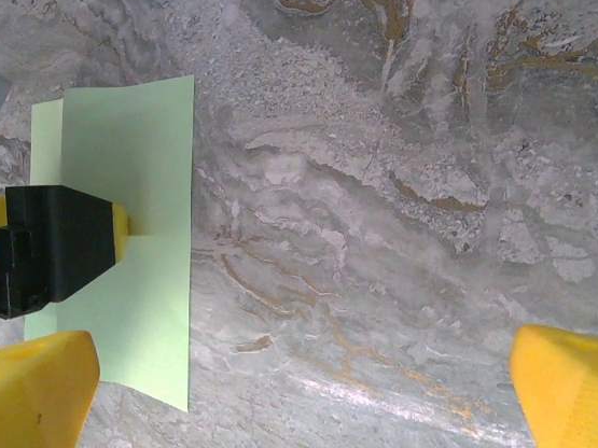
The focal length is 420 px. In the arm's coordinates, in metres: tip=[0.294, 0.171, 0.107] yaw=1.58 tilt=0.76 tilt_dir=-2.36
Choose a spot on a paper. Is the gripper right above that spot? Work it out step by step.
Paper: at (117, 145)
Where the gripper would land: (429, 289)
Gap right in the picture ≈ -0.203 m
Gap up in the picture ≈ 0.081 m
Picture right, in the arm's axes = (cos(yaw), sin(yaw)) = (cos(1.58), sin(1.58)) = (-0.009, 1.000)
Picture up, in the arm's axes = (-sin(yaw), cos(yaw)) = (-1.000, -0.009)
Move = gap right × picture right + gap up × picture up = -0.203 × (-0.009, 1.000) + 0.081 × (-1.000, -0.009) = (-0.079, -0.204) m
Goal = tip + move = (0.294, 0.171) + (-0.079, -0.204) = (0.215, -0.033) m
Distance to move = √((-0.079)² + (-0.204)²) = 0.219 m
Lined up (within 0.02 m)? 0.219 ≥ 0.02, so no
